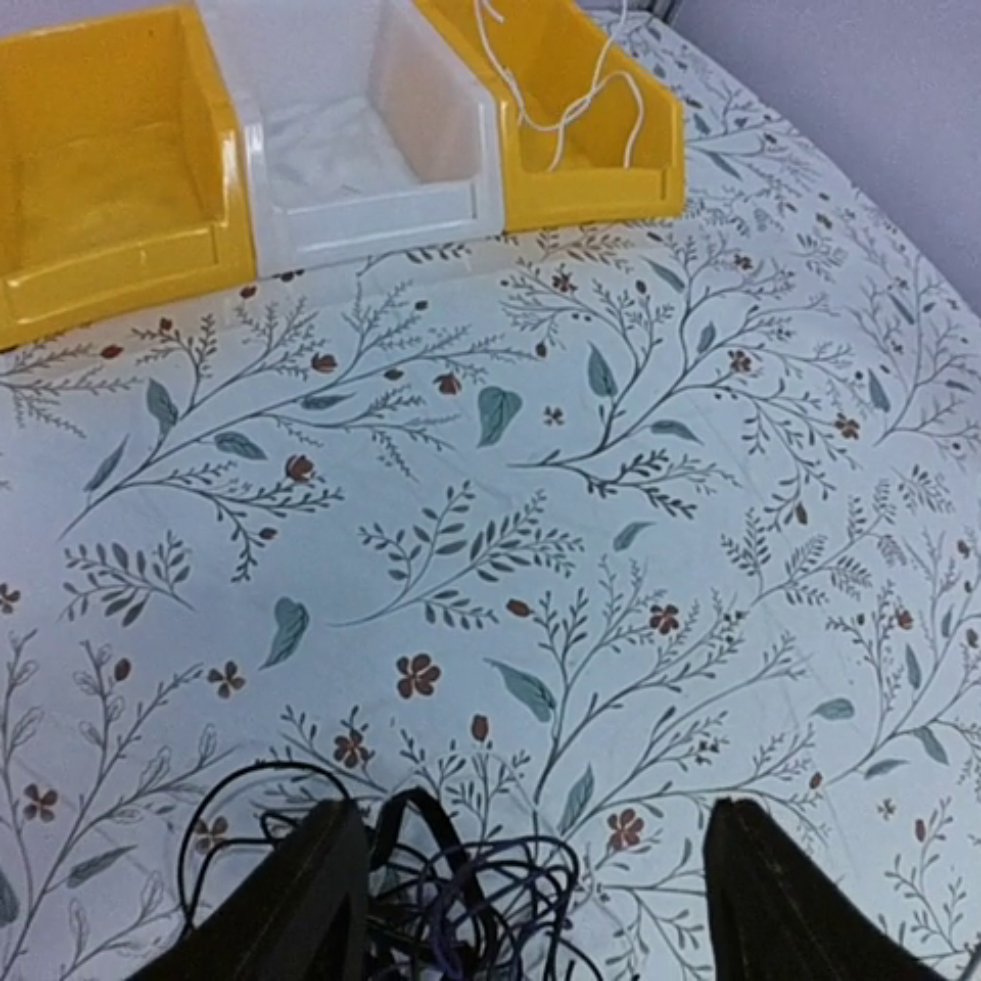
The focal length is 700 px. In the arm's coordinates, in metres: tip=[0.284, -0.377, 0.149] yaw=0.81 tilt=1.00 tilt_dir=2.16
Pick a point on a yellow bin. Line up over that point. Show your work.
Yellow bin: at (99, 193)
Spot straight below the gripper: (406, 836)
Offset right in the image ≈ -0.195 m
Offset up in the image ≈ 0.277 m
Image right, in the arm's axes = (cos(yaw), sin(yaw)) = (cos(0.81), sin(0.81)) = (0.689, 0.724)
Image up, in the arm's axes = (-sin(yaw), cos(yaw)) = (-0.724, 0.689)
Move = offset right * image right + offset up * image up = -0.195 * (0.689, 0.724) + 0.277 * (-0.724, 0.689) = (-0.335, 0.050) m
Goal = tip + move = (0.284, -0.377) + (-0.335, 0.050) = (-0.051, -0.327) m
Length of the move = sqrt((-0.335)^2 + 0.050^2) = 0.339 m
Lined up to begin with (within 0.02 m)? 0.339 >= 0.02, so no
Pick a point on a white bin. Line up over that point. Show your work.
White bin: at (370, 148)
Spot straight below the gripper: (406, 836)
Offset right in the image ≈ -0.054 m
Offset up in the image ≈ 0.347 m
Image right, in the arm's axes = (cos(yaw), sin(yaw)) = (cos(0.81), sin(0.81)) = (0.689, 0.724)
Image up, in the arm's axes = (-sin(yaw), cos(yaw)) = (-0.724, 0.689)
Move = offset right * image right + offset up * image up = -0.054 * (0.689, 0.724) + 0.347 * (-0.724, 0.689) = (-0.288, 0.200) m
Goal = tip + move = (0.284, -0.377) + (-0.288, 0.200) = (-0.004, -0.177) m
Length of the move = sqrt((-0.288)^2 + 0.200^2) = 0.351 m
Lined up to begin with (within 0.02 m)? 0.351 >= 0.02, so no
